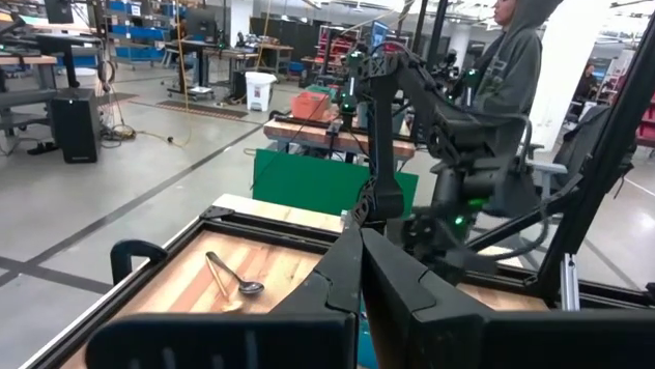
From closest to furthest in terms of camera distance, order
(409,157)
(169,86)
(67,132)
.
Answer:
(409,157) < (67,132) < (169,86)

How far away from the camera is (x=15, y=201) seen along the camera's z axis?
2.362 metres

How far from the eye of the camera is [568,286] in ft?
1.960

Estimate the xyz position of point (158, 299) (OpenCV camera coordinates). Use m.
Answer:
(-0.275, 0.186, 0.543)

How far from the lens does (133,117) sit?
452.1 centimetres

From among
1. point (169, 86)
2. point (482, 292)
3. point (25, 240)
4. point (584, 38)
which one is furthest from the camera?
point (169, 86)

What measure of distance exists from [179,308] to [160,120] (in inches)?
181.92

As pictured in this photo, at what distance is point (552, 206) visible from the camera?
0.594m

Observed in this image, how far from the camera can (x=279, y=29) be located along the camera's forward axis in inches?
198.78

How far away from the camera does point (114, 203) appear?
2487 millimetres

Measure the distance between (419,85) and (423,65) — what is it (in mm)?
61

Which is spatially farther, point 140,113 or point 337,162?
point 140,113

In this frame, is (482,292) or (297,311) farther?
(482,292)

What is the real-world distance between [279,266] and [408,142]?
1159 millimetres

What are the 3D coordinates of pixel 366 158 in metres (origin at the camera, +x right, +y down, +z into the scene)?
(0.204, -0.139, 1.760)

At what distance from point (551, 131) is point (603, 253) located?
1580 mm

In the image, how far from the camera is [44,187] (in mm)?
2593

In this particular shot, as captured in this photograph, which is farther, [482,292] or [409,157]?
[409,157]

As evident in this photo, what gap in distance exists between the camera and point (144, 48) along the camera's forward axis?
5.157 meters

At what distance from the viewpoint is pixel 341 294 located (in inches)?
2.50

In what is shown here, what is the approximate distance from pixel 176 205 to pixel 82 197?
0.699 meters

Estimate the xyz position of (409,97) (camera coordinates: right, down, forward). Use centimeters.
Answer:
(13.7, -14.4, 55.8)

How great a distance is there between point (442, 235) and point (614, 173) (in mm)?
344
